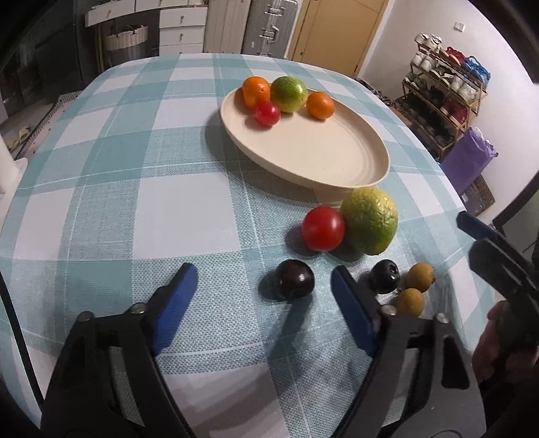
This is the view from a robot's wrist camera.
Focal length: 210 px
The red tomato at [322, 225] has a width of 0.034 m.
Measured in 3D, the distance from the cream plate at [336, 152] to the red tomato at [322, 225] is 0.147 m.
